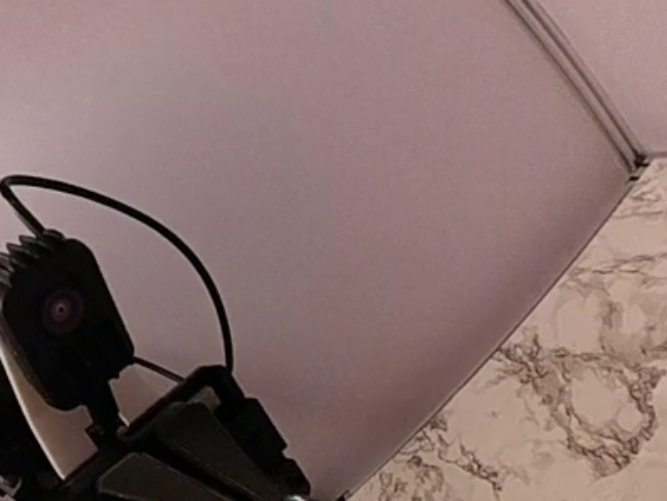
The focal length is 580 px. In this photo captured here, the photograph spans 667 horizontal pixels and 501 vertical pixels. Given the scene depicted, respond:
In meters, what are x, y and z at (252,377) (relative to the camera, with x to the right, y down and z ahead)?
(-0.100, 0.159, 0.712)

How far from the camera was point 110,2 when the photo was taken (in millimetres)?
624

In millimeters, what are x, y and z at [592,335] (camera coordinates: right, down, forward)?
(283, 87, 586)

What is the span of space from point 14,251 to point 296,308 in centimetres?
56.4

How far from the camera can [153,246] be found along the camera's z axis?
2.180ft

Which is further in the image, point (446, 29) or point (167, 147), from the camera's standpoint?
point (446, 29)

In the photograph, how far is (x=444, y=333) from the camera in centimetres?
76.2

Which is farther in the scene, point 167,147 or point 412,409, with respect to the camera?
point 412,409

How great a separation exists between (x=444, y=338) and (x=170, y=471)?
0.630m

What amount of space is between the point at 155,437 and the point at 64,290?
0.060 m

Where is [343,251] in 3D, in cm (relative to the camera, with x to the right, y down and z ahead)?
(1.2, 0.1, 72.1)

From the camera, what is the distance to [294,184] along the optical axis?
0.699 meters

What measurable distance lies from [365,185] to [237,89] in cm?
19.5

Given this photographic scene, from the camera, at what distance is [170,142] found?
659 mm

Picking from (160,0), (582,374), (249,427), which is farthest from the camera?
(160,0)

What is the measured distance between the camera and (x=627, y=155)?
79.8cm

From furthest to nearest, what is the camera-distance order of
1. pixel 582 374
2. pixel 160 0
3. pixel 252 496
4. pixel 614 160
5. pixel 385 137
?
pixel 614 160 > pixel 385 137 > pixel 160 0 > pixel 582 374 > pixel 252 496

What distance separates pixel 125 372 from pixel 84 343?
0.102 ft

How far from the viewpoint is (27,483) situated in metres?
0.259

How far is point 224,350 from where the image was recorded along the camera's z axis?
0.696m

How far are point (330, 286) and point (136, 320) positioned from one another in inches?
9.51

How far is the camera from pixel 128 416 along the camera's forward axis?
20.2 cm

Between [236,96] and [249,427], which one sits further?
[236,96]
